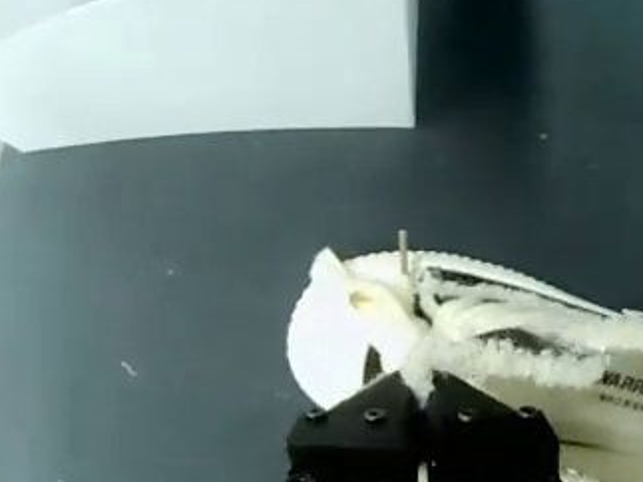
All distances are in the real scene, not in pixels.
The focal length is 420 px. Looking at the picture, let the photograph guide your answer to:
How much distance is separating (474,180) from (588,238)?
77 mm

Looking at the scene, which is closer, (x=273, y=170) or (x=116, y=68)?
(x=116, y=68)

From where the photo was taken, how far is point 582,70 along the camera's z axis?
231 mm

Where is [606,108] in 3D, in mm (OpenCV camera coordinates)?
(184, -89, 222)

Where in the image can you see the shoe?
(570, 381)

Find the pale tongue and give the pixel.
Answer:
[347,331]

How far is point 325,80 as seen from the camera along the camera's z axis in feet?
0.66

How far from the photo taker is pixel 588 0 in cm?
24.0

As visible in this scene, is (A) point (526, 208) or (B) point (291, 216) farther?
(B) point (291, 216)

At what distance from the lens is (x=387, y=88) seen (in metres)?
0.20

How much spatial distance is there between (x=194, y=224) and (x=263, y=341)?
0.09 metres

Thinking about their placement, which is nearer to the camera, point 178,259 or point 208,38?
point 208,38

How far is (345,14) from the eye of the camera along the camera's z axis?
5.89 inches

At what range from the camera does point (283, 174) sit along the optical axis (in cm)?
26.2

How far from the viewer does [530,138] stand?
0.757ft

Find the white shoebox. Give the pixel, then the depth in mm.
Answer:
(229, 32), 168 mm

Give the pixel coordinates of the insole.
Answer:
(628,389)

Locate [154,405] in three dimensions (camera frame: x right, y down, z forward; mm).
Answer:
(-118, 109, 255)

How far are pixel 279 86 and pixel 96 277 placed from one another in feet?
0.65

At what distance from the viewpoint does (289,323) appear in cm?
24.3

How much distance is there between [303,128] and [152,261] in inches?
5.36
